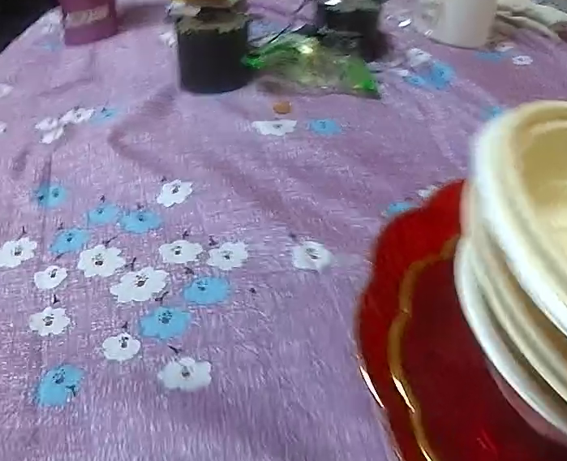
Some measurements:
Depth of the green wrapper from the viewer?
15.5 inches
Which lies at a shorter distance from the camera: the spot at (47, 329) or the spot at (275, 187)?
the spot at (47, 329)
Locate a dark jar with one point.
(213, 49)
